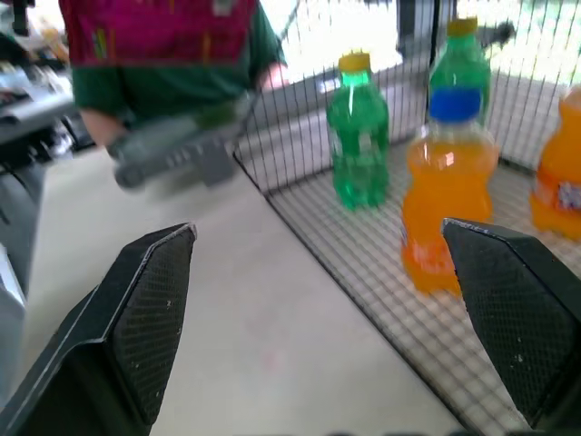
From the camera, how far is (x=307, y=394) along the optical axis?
0.236 m

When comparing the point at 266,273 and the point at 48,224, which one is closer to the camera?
the point at 266,273

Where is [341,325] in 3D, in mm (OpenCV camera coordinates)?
(43, 83, 274)

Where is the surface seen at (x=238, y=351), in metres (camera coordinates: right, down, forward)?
(-0.036, 0.103, 0.272)

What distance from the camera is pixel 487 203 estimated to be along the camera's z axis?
0.231 m

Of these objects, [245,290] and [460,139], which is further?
[245,290]

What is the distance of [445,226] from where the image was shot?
0.103 meters

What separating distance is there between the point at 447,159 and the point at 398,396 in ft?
0.497

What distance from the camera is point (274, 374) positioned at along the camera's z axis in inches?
9.92

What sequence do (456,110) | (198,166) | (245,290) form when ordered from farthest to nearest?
(198,166) → (245,290) → (456,110)

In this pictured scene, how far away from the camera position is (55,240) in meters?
0.455

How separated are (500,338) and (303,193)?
14.12 inches

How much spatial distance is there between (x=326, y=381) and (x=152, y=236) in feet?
0.655

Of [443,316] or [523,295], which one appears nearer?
[523,295]

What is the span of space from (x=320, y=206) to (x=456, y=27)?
0.215 m

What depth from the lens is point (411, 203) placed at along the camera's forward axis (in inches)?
9.60

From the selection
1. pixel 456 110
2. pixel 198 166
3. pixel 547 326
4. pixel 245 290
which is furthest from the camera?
pixel 198 166

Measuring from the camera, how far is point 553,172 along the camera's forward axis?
272 mm

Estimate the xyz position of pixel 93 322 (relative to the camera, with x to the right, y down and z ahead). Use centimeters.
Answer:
(-3.2, 1.7, 5.8)

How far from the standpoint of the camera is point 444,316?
26.6cm

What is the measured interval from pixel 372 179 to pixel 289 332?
0.567 feet

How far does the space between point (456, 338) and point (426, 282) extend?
4.3 cm

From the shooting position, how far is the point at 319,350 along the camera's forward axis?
0.261 meters
